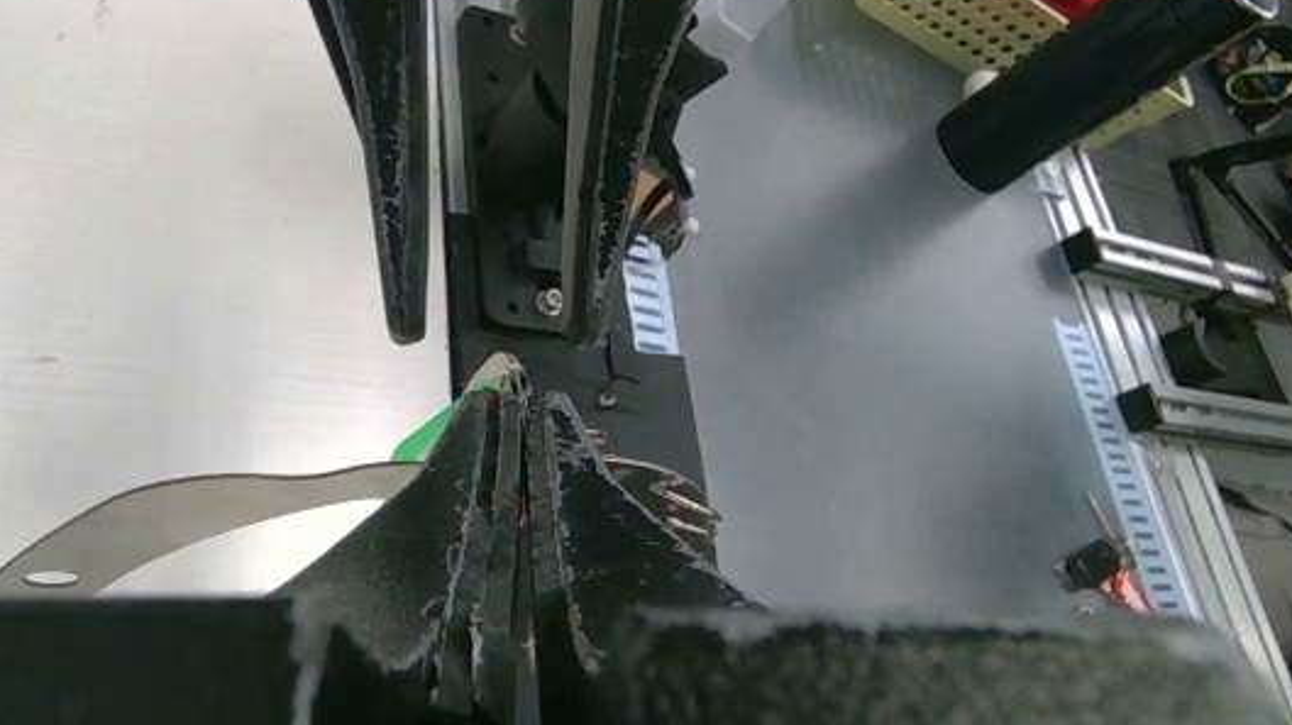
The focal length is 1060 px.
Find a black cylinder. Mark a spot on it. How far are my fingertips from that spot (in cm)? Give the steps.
Where the fingertips would meet: pixel (526, 415), depth: about 14.9 cm
Black cylinder: pixel (1195, 1), depth: about 62.8 cm
Ahead = object depth - fingertip depth = 62.8 - 14.9 = 47.9 cm
Right of the fingertips: about 39.5 cm
Down from the fingertips: about -18.8 cm
Distance = sqrt(ahead^2 + right^2 + down^2) = sqrt(47.9^2 + 39.5^2 + (-18.8)^2) = 64.9 cm
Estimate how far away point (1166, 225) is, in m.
2.62
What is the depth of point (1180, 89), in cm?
78.4
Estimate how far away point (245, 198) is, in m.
0.48
